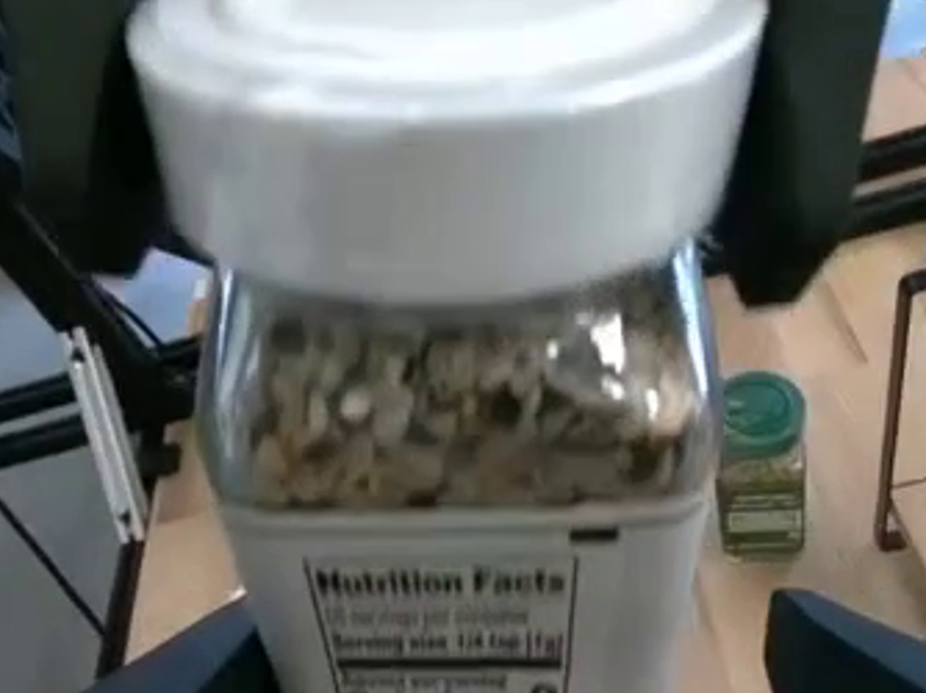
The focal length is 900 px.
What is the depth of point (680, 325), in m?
0.069
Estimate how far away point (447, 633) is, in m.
0.082
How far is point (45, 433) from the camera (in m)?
0.728
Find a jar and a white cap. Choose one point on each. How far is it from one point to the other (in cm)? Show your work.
Jar: at (763, 400), depth ≈ 41.5 cm
White cap: at (444, 134), depth ≈ 5.0 cm
Offset across the image ≈ 14.6 cm
Depth offset = 41.5 − 5.0 = 36.5 cm
Straight-line distance = √(offset across the image² + depth offset²) = √(14.6² + 36.5²) = 39.3 cm
